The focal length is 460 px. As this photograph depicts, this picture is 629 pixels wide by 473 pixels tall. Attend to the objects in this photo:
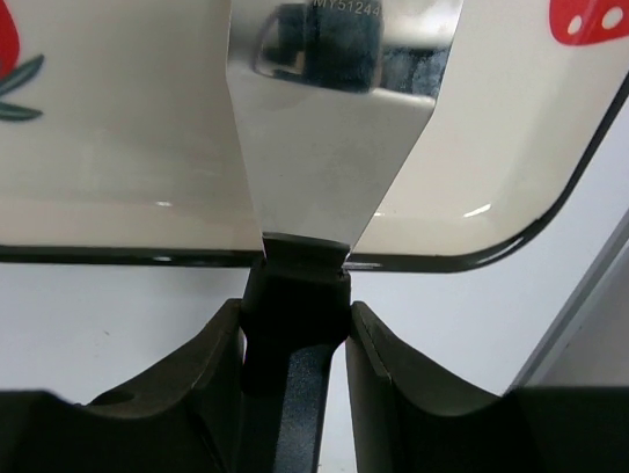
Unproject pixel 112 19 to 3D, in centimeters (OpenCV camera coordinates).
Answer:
(-6.1, -6.6, 13.7)

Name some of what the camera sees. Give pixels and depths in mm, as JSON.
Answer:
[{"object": "steel spatula", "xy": [337, 131], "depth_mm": 111}]

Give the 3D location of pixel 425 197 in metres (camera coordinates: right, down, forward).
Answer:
(0.048, -0.017, 0.197)

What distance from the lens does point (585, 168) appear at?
0.630 ft

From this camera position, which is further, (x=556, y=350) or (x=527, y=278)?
(x=556, y=350)

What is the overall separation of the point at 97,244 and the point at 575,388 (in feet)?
0.58

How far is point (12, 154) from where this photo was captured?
157 mm

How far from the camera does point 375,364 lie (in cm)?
9.2

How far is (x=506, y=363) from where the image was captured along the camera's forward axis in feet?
0.96

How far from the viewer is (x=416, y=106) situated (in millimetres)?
106

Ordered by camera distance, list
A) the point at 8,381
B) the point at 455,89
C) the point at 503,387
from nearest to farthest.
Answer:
the point at 455,89 < the point at 8,381 < the point at 503,387

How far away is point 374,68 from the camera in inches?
3.98

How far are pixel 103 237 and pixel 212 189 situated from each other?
47mm

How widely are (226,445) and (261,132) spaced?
0.243 ft

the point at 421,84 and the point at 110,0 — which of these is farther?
the point at 110,0

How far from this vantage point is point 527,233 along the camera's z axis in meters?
0.21

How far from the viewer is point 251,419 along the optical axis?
12.8 cm
